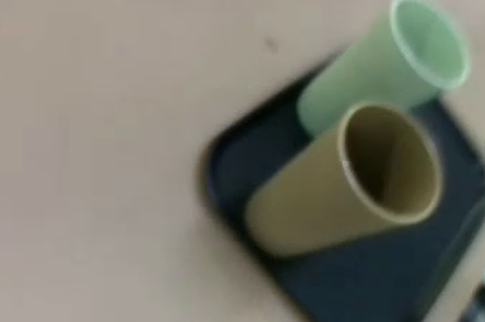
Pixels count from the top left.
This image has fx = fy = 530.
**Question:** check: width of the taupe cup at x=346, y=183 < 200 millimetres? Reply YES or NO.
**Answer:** YES

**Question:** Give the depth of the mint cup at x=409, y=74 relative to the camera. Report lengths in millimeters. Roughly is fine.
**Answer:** 390 millimetres

